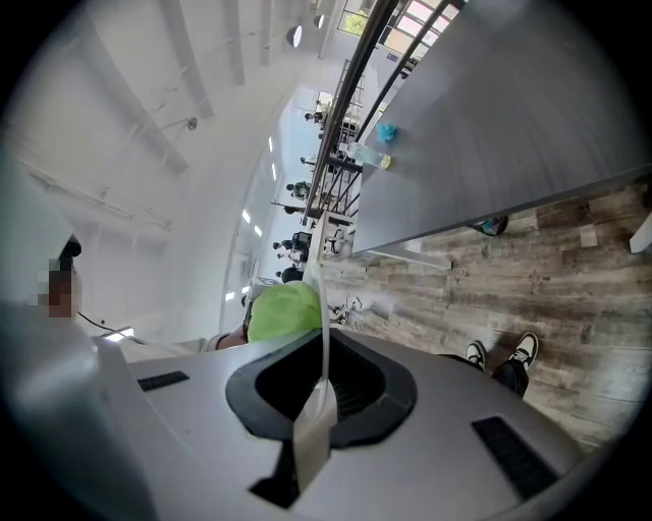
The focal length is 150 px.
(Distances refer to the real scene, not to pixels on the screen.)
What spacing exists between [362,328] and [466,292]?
147.8cm

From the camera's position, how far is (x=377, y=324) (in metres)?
1.644

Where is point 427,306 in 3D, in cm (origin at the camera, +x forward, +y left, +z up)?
(102.4, -79.1, -38.3)

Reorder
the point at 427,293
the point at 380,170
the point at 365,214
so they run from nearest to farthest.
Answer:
the point at 380,170
the point at 365,214
the point at 427,293

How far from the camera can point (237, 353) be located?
68mm

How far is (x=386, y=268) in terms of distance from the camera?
5.525ft

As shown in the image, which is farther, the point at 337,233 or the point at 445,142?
the point at 337,233

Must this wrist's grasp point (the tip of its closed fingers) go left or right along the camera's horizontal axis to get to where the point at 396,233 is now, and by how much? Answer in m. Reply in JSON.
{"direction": "right", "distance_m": 0.239}

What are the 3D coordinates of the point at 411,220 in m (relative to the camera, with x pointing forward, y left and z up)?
(0.407, -0.252, 0.108)

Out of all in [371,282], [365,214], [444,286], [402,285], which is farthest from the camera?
[371,282]

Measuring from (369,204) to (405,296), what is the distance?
3.255 feet

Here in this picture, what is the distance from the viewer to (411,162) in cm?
42.4

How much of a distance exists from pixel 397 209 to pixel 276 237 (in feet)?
14.267

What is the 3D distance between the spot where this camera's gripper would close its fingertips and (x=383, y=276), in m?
1.763

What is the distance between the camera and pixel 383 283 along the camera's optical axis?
1.693 meters

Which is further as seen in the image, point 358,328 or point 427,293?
point 358,328

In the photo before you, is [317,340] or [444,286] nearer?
[317,340]

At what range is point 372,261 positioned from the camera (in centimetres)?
205.0

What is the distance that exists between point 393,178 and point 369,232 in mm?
249

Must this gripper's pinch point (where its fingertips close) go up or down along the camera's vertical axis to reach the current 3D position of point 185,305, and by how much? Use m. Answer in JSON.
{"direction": "down", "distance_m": 0.977}

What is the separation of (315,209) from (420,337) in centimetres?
265.2

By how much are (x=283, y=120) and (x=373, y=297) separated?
514.2cm

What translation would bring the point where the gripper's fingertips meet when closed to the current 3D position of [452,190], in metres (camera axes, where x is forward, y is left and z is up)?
(0.166, -0.298, 0.204)

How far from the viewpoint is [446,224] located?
28.5 centimetres

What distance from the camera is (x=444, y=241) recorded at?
3.145 feet

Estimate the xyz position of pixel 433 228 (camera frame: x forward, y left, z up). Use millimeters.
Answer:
(322, -262, 69)

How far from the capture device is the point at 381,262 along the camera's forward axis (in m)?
1.817
